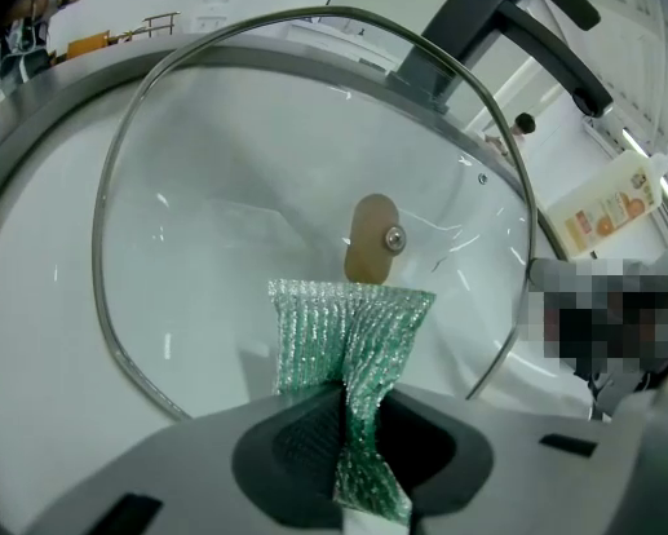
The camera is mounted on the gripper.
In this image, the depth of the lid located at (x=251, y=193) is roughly 13.0 centimeters.
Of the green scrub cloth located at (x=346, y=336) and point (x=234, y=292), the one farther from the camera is point (x=234, y=292).
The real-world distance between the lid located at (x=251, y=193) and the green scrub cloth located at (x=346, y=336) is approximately 11.4 centimeters.
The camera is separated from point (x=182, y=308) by 11.9 centimeters.
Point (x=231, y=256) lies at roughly 13.4 centimeters from the camera.
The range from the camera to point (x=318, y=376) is 9.2 centimeters.
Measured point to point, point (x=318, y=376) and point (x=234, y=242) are 10.6 centimeters apart.
